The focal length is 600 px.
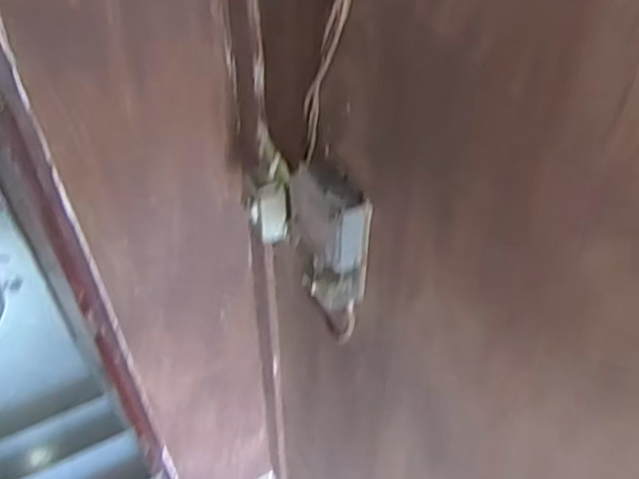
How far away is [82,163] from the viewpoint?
119.0 centimetres

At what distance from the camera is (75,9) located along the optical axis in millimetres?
955

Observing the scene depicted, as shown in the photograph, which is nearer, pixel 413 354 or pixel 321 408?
pixel 413 354

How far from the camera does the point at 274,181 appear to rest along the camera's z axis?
116.8 centimetres

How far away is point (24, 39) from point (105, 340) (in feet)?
3.125

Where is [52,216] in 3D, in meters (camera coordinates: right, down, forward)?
(-0.594, -0.052, 1.327)

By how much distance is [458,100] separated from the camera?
1.920 ft

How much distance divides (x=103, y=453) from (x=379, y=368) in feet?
6.380

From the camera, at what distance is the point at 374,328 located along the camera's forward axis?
990 mm

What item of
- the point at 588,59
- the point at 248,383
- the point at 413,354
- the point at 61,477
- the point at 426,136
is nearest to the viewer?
the point at 588,59

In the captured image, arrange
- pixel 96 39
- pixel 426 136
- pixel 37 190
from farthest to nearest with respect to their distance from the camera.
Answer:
pixel 37 190 > pixel 96 39 > pixel 426 136

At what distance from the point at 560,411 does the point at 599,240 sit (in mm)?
216

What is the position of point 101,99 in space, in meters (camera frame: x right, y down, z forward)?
(-0.400, -0.257, 1.098)

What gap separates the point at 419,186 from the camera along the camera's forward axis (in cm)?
71.4

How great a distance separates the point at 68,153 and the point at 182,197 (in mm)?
279

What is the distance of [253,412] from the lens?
2220 mm

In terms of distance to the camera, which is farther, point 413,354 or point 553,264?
point 413,354

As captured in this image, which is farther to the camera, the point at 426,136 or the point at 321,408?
the point at 321,408

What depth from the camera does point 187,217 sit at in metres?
1.401

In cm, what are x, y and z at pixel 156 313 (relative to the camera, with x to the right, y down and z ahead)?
(-43.5, 19.6, 159.1)

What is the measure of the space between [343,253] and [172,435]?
1522 mm

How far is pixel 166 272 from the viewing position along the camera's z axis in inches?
58.72

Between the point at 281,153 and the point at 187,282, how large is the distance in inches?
22.09
